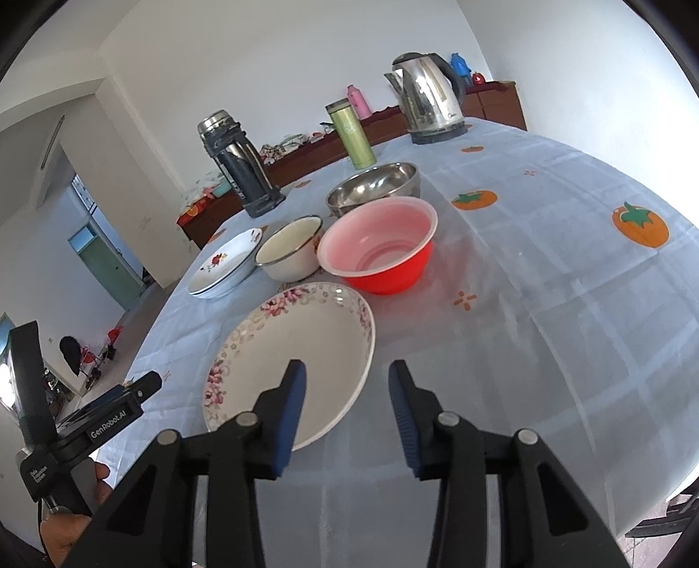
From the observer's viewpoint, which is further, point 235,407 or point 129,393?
point 235,407

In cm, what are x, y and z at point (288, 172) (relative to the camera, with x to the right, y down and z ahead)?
(-54.7, -101.7, 229.6)

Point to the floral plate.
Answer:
(299,355)

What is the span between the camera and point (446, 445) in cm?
6.5

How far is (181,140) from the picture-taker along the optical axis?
2.365 meters

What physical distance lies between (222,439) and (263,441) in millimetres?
12

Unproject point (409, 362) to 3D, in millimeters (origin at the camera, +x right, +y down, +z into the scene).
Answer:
(45, 58, 193)

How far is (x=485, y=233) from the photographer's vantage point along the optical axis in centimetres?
26.3

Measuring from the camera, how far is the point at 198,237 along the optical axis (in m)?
2.662

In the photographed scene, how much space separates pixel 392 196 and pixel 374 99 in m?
2.537

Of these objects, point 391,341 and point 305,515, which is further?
point 391,341

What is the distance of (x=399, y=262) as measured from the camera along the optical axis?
0.677 ft

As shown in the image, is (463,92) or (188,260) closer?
(463,92)

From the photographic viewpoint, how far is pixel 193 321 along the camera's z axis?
0.421 meters

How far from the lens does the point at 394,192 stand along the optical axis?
290 mm

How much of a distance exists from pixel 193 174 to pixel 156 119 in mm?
922

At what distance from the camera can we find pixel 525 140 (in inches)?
16.42

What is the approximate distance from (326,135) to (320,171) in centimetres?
171.2
